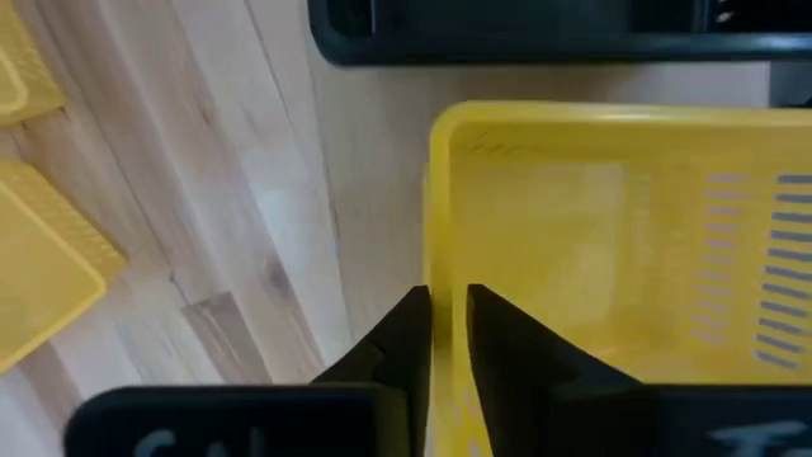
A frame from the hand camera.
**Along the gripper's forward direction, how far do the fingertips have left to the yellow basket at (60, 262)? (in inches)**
6.6 in ahead.

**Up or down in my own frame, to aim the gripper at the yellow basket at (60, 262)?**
Move the gripper down.

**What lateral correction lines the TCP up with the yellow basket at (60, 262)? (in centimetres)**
26.0 cm to the left or so.

